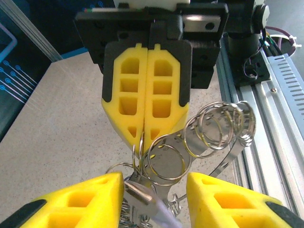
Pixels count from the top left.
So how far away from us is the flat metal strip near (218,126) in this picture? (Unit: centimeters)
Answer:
9.5
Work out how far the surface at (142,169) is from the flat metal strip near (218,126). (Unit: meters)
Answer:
0.047
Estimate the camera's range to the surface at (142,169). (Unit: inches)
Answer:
4.0
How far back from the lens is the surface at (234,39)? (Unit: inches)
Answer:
15.4
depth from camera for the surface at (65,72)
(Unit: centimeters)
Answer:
74.0
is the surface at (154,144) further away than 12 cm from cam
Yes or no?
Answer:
No.
